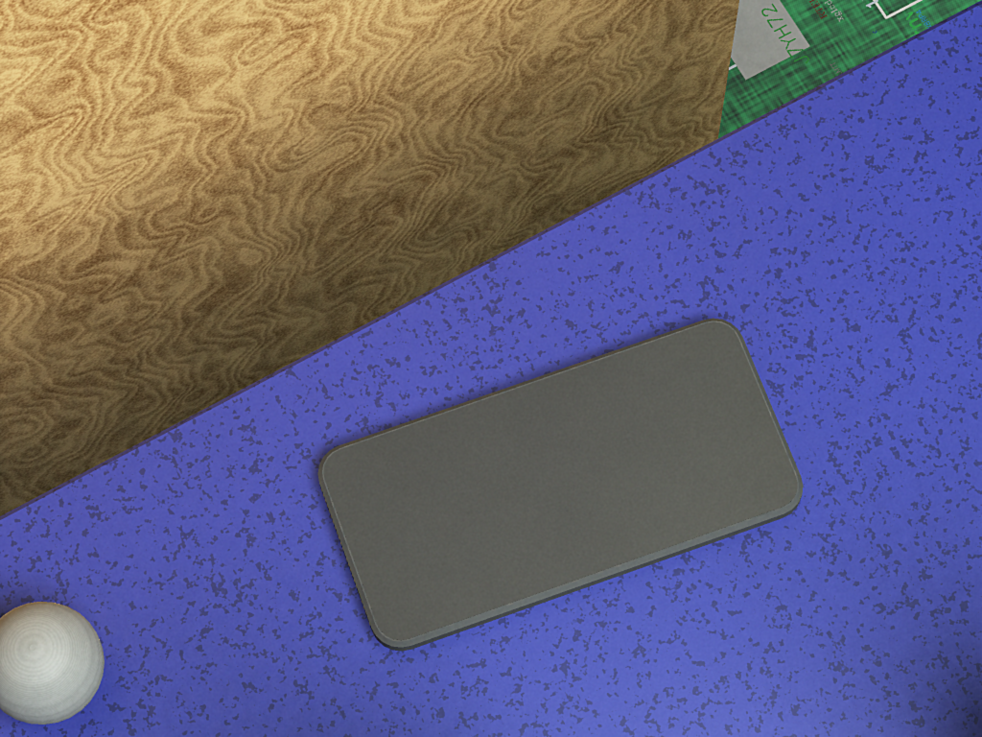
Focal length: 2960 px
**I'd like the distance from the camera to the phone at pixel (558, 484).**
0.993m

**What's the range from the camera to the point at (705, 681)?**
0.978m

**Looking at this photo, would you say the point at (127, 53) is nearer to the camera than the point at (774, 466)?**
no

**Given 0.5m, is the ball at pixel (47, 662) nearer the camera than that?**
no

